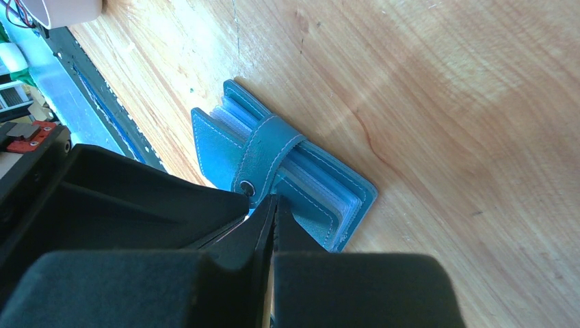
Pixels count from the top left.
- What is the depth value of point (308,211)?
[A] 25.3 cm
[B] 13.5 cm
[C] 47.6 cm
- B
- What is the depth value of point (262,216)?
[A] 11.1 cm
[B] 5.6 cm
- A
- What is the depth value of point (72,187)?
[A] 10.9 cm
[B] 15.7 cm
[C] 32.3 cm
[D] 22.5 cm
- A
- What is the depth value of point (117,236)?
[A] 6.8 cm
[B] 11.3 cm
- B
